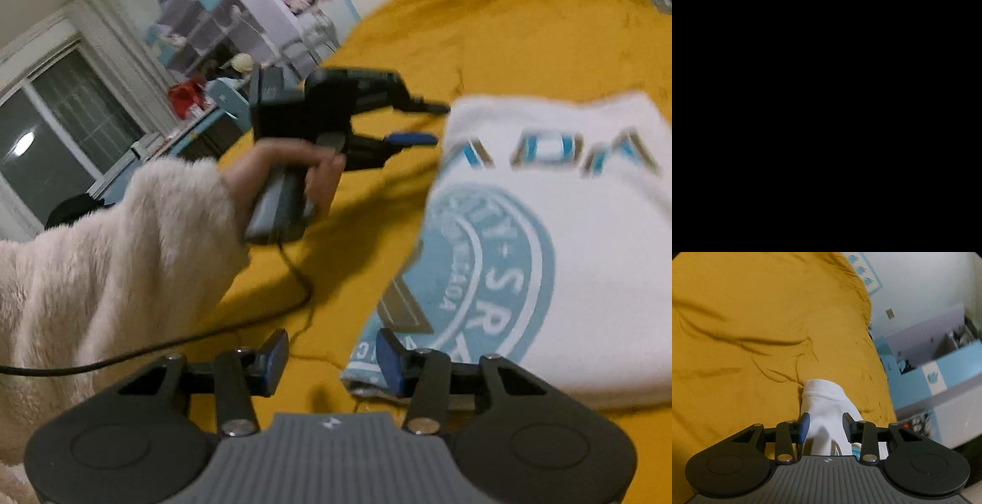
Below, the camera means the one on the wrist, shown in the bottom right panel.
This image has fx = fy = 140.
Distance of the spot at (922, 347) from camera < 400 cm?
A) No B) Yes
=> B
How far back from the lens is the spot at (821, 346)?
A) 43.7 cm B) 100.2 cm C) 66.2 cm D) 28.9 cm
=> D
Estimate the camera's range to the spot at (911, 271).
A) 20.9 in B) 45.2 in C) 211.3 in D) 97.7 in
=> B
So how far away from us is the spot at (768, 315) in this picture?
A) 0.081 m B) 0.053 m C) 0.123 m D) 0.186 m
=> D
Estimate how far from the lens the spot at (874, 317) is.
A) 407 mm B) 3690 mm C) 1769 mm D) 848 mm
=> C
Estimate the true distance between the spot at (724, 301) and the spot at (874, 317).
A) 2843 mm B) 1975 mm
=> B
